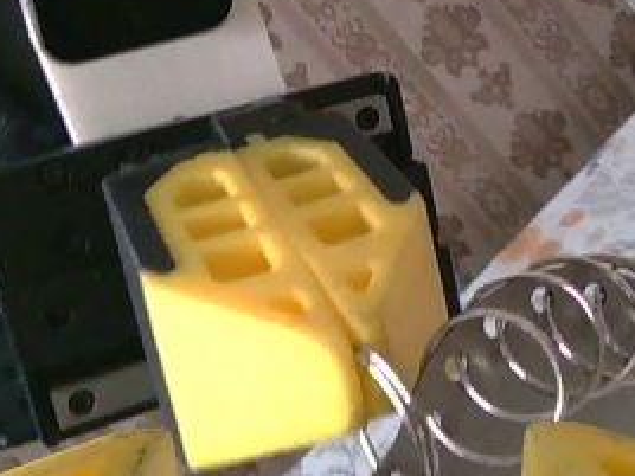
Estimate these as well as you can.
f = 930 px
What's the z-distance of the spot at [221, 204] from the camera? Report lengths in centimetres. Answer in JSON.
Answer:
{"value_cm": 16.6}
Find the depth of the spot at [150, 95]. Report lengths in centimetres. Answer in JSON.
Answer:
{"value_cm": 20.4}
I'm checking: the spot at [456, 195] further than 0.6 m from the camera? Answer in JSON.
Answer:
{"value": true}
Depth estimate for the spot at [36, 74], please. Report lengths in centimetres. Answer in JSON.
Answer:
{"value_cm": 25.4}
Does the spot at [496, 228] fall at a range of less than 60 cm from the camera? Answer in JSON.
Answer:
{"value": false}
